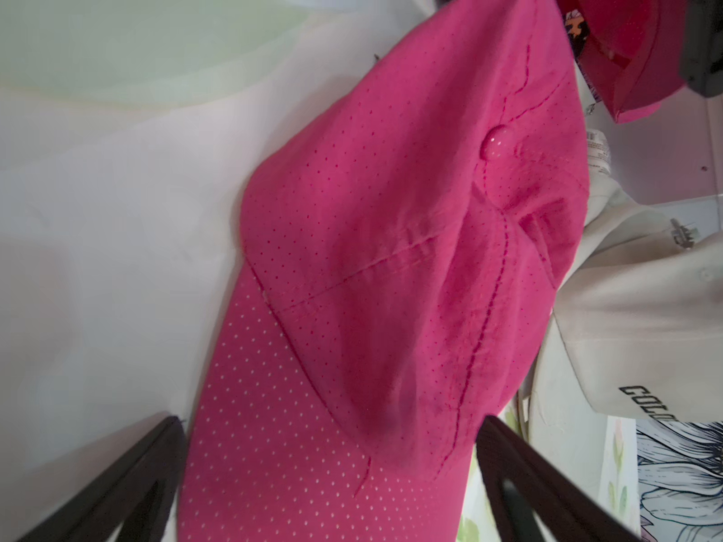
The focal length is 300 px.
| the cream cap at pixel (661,319) forward offset from fingertips along the approach axis | 0.103 metres |
